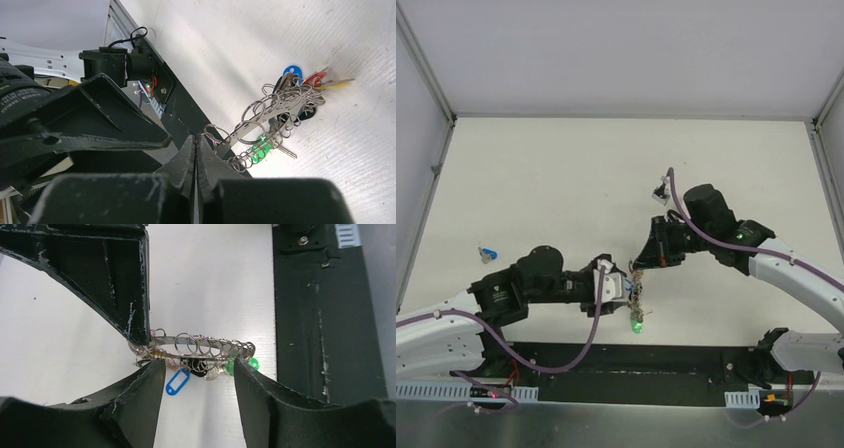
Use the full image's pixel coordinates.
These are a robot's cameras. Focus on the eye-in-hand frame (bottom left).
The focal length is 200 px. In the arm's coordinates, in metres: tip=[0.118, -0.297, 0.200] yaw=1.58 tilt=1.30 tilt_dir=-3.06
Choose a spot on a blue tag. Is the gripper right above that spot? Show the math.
Blue tag: pixel (177, 382)
Going straight down, the gripper lands at: (227, 392)
Gap right in the picture ≈ -0.077 m
Gap up in the picture ≈ 0.018 m
Picture right, in the arm's axes = (cos(yaw), sin(yaw)) = (cos(1.58), sin(1.58)) = (-0.009, 1.000)
Picture up, in the arm's axes = (-sin(yaw), cos(yaw)) = (-1.000, -0.009)
Move = gap right * picture right + gap up * picture up = -0.077 * (-0.009, 1.000) + 0.018 * (-1.000, -0.009) = (-0.017, -0.077) m
Target = tip + move = (0.118, -0.297) + (-0.017, -0.077) = (0.101, -0.374) m
Distance to move = sqrt((-0.017)^2 + (-0.077)^2) = 0.079 m
Lined up (within 0.02 m)? 0.079 >= 0.02, so no
